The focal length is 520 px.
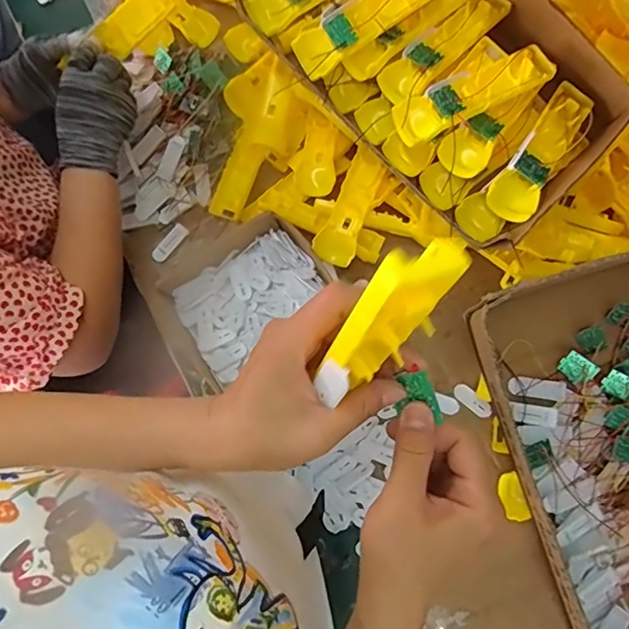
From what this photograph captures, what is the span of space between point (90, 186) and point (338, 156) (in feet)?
0.987

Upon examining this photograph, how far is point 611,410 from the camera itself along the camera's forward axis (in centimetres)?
53.9

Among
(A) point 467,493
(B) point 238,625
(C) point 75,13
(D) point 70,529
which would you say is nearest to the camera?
(D) point 70,529

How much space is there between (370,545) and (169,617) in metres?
0.127

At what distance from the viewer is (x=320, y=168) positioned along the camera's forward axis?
0.650 meters

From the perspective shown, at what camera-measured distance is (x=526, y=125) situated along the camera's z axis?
562mm

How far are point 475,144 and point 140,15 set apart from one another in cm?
40.3

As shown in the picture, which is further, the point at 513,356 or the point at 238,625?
the point at 513,356

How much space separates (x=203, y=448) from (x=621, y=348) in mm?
471

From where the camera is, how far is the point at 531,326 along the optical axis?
0.577m

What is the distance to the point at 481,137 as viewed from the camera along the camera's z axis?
54.4cm

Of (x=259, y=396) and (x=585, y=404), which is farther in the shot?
(x=585, y=404)

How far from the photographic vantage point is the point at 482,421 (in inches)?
24.29

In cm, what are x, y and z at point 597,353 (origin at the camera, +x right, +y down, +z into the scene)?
(30.6, 4.2, 56.4)

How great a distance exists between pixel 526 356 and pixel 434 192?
0.673 ft

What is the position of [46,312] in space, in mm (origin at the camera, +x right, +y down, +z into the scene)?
(-268, -2, 521)

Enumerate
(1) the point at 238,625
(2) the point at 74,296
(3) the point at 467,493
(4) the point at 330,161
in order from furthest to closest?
(4) the point at 330,161 > (2) the point at 74,296 > (3) the point at 467,493 > (1) the point at 238,625

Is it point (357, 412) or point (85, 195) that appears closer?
point (357, 412)

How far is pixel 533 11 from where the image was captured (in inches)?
21.85

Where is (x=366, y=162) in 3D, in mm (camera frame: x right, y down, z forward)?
(62, -181, 620)

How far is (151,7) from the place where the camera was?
593 mm

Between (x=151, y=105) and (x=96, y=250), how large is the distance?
0.775ft

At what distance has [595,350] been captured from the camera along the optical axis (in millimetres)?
563
